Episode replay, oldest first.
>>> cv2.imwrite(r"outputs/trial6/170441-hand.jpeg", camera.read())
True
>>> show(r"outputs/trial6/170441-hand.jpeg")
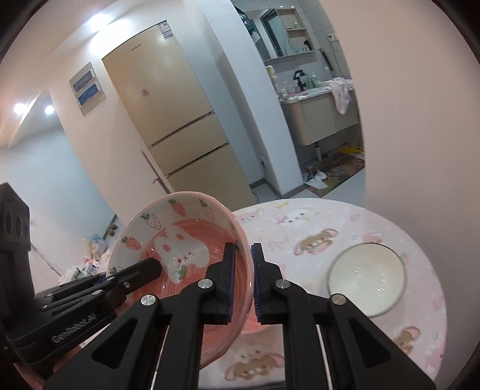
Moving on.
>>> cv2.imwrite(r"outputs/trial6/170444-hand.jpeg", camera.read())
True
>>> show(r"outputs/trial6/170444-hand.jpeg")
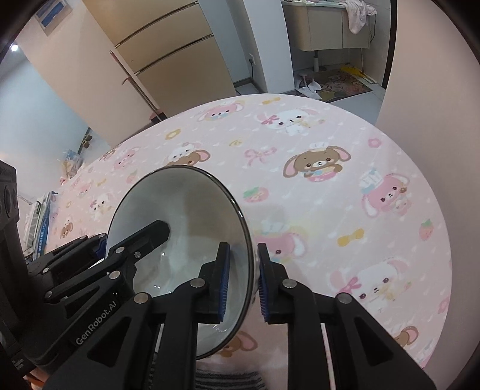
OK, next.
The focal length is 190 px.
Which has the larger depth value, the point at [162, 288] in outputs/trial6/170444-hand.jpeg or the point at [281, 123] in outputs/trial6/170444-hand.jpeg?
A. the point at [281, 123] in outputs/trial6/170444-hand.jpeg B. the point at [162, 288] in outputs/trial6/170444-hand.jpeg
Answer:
A.
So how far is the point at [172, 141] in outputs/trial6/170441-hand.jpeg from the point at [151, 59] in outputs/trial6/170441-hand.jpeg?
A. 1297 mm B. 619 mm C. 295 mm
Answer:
B.
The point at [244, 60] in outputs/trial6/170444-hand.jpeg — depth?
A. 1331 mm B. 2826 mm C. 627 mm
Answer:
A.
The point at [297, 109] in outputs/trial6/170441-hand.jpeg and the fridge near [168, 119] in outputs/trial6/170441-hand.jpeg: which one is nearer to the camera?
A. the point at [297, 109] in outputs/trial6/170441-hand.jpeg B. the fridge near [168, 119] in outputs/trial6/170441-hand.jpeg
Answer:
B.
